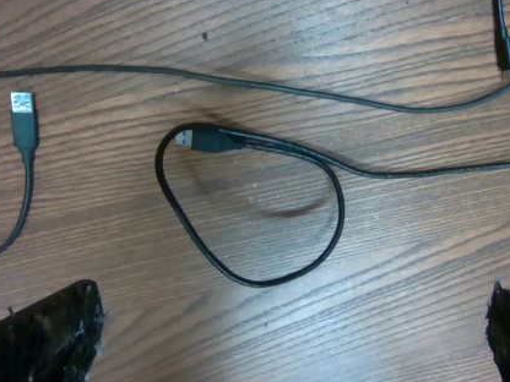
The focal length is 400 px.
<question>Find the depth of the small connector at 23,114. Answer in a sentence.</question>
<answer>The camera is separated from the small connector at 23,114 by 0.267 m.</answer>
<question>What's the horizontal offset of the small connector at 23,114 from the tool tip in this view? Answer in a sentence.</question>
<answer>The left/right gap between the gripper fingers and the small connector at 23,114 measures 0.188 m to the left.</answer>
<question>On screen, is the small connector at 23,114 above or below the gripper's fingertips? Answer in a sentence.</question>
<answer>In the picture, the small connector at 23,114 is above the gripper's fingertips.</answer>
